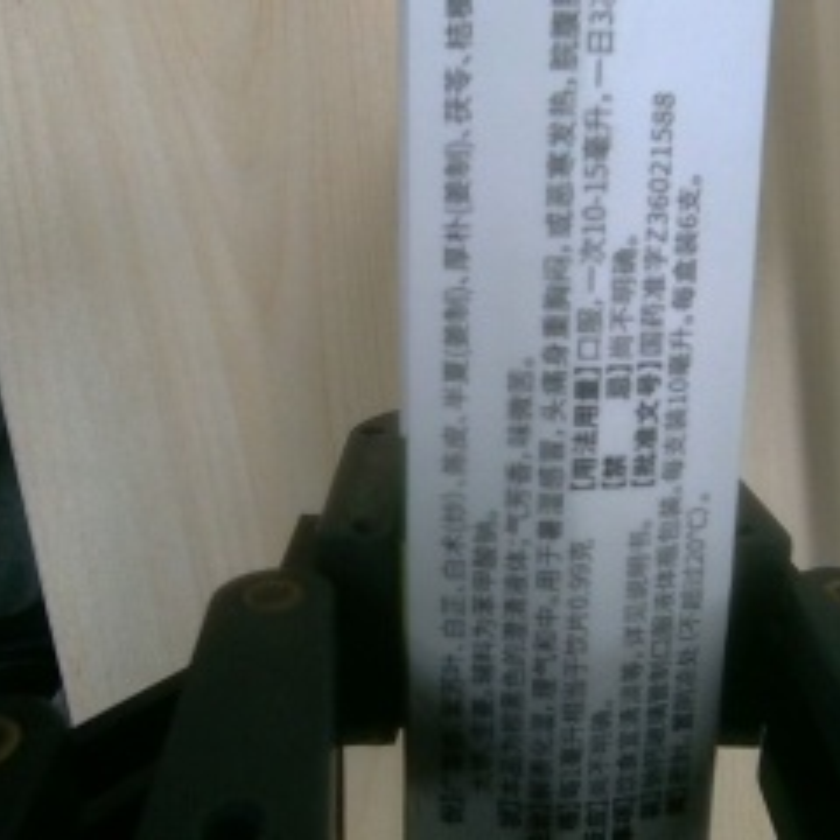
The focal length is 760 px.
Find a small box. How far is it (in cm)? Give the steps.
Location: (582, 351)
Endpoints: (403, 416), (739, 422)
Span in pixels = sqrt((739 - 403)^2 + (422 - 416)^2) = 336 px
Actual span ≈ 3.0 cm
Distance = focal length * actual span / span in pixels = 760 * 3.0 / 336 = 6.8 cm
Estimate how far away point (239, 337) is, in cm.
17.5
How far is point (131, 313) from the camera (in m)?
0.17
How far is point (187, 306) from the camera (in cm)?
17.3
